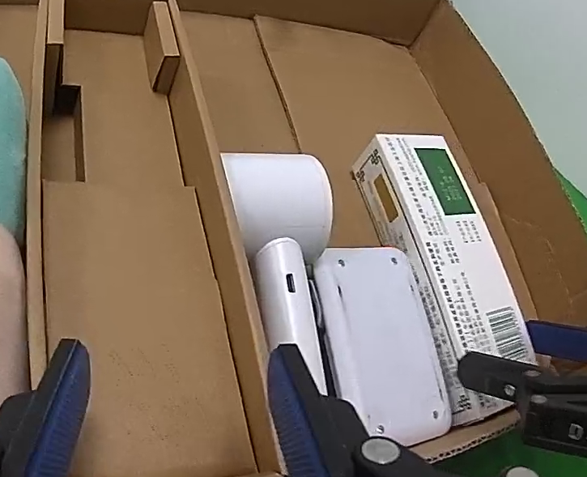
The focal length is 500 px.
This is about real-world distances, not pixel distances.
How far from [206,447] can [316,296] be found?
4.40 inches

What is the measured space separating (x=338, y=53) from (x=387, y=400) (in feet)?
0.977

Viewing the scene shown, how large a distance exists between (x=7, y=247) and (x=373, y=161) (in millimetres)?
228

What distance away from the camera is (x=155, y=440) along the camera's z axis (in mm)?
155

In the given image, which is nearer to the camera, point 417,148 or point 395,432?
point 395,432

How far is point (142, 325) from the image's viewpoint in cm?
17.8

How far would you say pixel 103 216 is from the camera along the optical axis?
19.6cm

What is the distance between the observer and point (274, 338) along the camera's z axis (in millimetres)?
218

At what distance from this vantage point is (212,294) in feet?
0.645

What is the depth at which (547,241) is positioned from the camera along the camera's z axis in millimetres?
344

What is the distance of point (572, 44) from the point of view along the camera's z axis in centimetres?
70.8

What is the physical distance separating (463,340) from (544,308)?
0.431 ft

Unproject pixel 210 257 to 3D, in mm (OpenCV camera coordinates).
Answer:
(-35, 8, 205)

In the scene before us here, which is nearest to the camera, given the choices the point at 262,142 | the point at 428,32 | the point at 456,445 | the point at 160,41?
the point at 456,445

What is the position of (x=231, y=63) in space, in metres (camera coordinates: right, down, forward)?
(-0.043, -0.131, 0.356)

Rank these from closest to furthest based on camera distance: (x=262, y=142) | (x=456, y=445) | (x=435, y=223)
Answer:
(x=456, y=445)
(x=435, y=223)
(x=262, y=142)

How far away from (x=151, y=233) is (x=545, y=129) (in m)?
0.802

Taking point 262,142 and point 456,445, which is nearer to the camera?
point 456,445

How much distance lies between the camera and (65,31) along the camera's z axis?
0.849 ft

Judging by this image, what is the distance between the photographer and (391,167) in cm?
29.9

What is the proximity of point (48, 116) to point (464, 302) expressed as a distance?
0.253m

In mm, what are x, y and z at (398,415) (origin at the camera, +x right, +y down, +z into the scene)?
(55, 86, 233)

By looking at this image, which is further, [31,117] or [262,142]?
[262,142]
